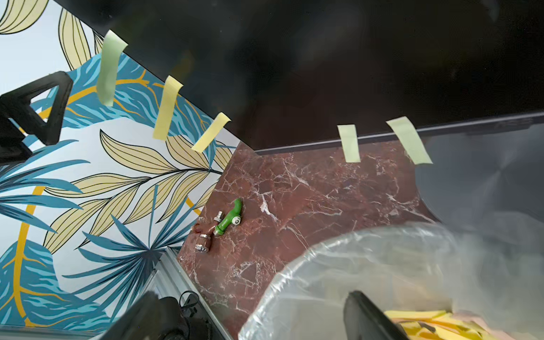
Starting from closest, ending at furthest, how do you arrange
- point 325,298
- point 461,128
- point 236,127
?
point 325,298, point 461,128, point 236,127

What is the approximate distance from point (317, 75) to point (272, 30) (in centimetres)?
5.9

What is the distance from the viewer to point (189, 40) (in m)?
0.216

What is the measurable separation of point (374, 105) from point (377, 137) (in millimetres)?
60

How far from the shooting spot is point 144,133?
0.620 metres

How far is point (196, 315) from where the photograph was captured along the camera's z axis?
21.48 inches

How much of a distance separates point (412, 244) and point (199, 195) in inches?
28.15

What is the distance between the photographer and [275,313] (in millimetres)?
186

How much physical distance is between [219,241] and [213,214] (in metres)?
0.093

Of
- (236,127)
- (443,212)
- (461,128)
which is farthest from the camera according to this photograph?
(443,212)

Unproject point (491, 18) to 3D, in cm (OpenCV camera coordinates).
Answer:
(13.4, -8.7, 15.9)

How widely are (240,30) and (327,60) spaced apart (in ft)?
0.256

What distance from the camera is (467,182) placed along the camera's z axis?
1.229 ft

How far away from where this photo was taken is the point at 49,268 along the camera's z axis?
1.785ft

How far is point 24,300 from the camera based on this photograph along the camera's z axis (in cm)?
52.6

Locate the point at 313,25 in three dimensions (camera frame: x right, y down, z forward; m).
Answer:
(0.030, -0.102, 0.183)

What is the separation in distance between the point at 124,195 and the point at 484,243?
28.04 inches

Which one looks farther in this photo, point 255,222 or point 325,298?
point 255,222

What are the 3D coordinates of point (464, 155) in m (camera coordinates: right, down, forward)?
(0.290, -0.021, 0.390)

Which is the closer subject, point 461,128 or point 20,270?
point 461,128

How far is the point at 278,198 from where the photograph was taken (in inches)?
22.68

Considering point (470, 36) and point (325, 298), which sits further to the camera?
point (325, 298)

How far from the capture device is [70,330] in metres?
0.612
